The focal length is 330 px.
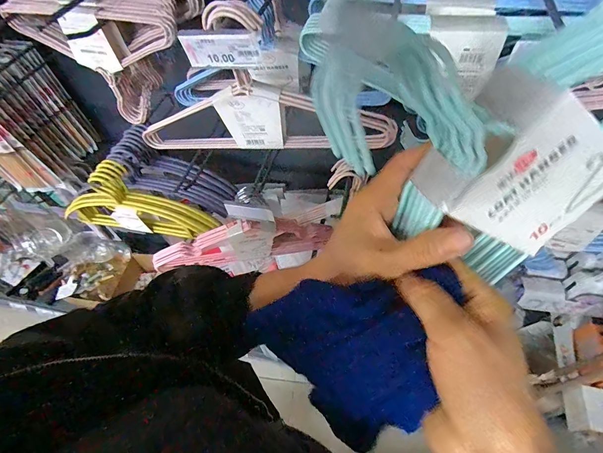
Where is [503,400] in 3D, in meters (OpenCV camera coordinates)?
(0.097, 0.083, 0.158)

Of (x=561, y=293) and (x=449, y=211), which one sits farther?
(x=561, y=293)

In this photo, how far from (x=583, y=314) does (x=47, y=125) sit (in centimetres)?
154.8

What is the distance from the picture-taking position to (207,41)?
363mm

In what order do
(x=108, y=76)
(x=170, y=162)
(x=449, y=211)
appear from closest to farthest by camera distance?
(x=449, y=211) < (x=108, y=76) < (x=170, y=162)

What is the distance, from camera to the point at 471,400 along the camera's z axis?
16.5cm

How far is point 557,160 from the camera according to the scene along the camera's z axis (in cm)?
19.3

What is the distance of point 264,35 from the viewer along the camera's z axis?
52.2 cm

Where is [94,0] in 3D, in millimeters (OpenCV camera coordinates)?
(-311, -339, 497)

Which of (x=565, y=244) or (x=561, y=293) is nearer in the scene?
(x=565, y=244)

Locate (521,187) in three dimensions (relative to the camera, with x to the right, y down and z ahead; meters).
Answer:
(0.135, -0.024, 0.203)

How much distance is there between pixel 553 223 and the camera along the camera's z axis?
0.769 feet

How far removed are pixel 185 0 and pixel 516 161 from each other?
556 millimetres

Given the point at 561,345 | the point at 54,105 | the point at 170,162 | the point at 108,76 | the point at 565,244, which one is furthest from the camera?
the point at 561,345

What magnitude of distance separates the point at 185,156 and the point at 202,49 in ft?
1.46

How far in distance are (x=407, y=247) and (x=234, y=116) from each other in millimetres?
382

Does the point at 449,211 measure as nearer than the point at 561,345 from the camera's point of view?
Yes

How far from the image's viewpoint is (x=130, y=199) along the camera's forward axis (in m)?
0.73

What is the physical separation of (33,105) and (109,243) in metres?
0.68

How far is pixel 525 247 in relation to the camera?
9.69 inches

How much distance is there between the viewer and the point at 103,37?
509 millimetres

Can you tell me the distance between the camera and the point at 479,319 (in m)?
0.19

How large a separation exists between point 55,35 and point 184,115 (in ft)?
0.78
